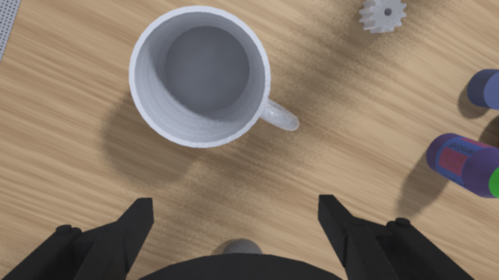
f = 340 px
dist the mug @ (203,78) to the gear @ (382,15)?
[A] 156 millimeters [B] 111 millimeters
A

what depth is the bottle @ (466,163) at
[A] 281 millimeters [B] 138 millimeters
A

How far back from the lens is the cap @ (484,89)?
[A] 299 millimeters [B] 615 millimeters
A

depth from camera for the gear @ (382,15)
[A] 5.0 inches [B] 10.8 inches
B

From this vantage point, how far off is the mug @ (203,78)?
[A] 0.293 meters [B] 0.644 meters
A

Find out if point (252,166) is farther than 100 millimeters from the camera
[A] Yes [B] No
A

